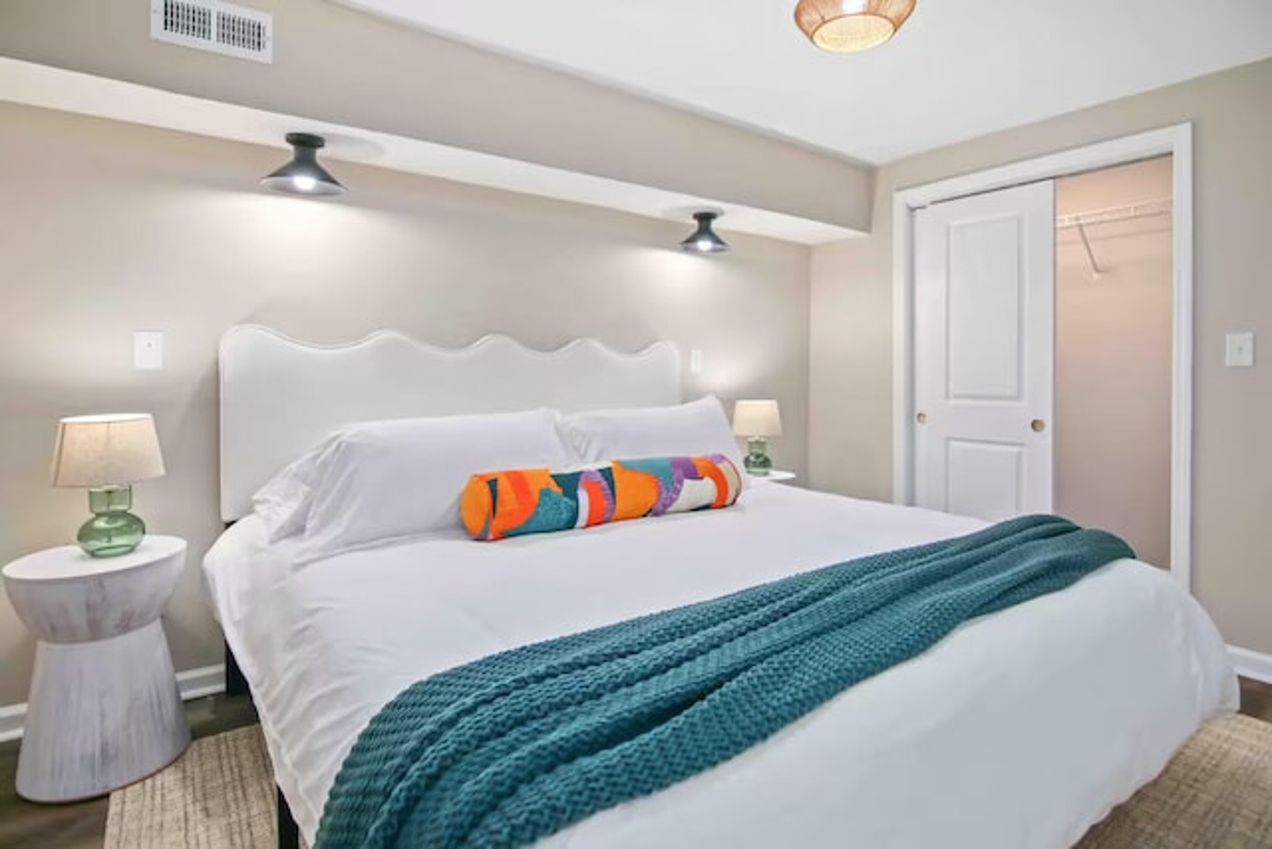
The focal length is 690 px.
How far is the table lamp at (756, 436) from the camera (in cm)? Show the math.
Endpoints: (756, 399), (756, 475)
Actual span: about 39.0 cm
Apparent span = 475 - 399 = 76 px
Distance = focal length * actual span / apparent span = 690 * 39.0 / 76 = 354.1 cm
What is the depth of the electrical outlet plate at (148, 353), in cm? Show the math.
Endpoints: (148, 330), (148, 371)
Actual span: about 13.0 cm
Apparent span = 371 - 330 = 41 px
Distance = focal length * actual span / apparent span = 690 * 13.0 / 41 = 218.8 cm
